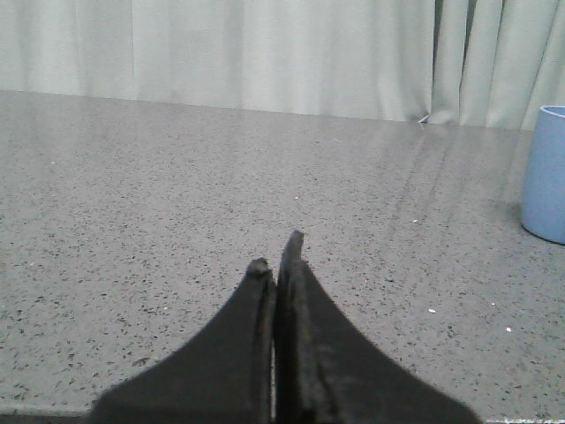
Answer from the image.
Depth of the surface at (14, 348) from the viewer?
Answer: 21.2 cm
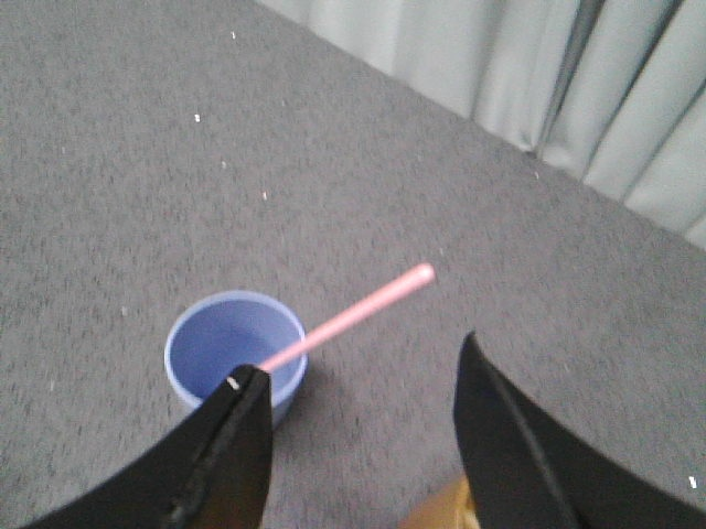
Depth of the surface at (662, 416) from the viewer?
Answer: 44.9 cm
